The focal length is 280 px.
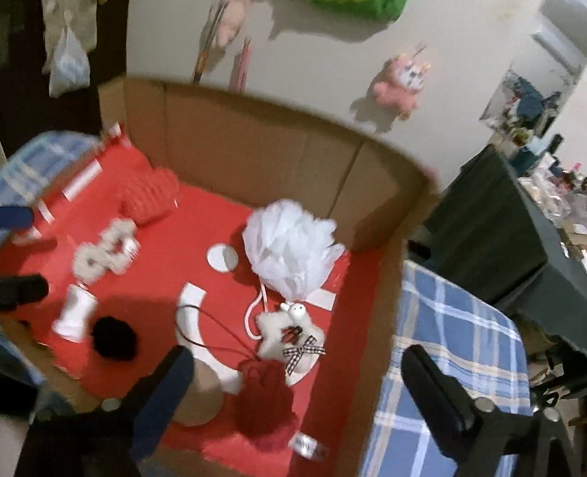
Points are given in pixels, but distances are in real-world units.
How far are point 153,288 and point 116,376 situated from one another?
0.093 metres

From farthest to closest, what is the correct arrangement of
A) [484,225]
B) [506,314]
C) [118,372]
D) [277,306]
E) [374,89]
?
[374,89] → [484,225] → [506,314] → [277,306] → [118,372]

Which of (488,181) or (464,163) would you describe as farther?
(464,163)

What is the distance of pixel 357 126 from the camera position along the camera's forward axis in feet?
3.544

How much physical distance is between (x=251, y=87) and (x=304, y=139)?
3.443 feet

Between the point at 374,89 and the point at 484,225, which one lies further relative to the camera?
the point at 374,89

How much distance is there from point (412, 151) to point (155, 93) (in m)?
1.072

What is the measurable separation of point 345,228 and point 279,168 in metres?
0.097

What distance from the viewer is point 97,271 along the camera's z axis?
0.210 meters

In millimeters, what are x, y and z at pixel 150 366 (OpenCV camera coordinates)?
(-121, 103, 188)

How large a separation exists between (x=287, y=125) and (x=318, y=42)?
0.927m

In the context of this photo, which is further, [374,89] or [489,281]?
[374,89]

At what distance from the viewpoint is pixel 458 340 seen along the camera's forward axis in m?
0.271

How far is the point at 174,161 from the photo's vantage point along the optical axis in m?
0.310

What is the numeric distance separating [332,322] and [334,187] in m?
0.135

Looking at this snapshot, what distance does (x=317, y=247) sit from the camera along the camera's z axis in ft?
0.763

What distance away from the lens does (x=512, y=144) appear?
761mm

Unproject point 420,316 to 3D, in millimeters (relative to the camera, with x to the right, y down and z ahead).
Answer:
(145, 85, 278)

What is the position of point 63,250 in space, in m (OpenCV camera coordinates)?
(-0.247, 0.003, 0.216)

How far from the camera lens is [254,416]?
16.6 centimetres

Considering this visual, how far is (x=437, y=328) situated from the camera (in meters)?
0.271

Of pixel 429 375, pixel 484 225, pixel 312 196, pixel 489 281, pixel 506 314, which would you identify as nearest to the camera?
pixel 429 375

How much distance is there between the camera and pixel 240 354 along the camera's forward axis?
0.711 ft
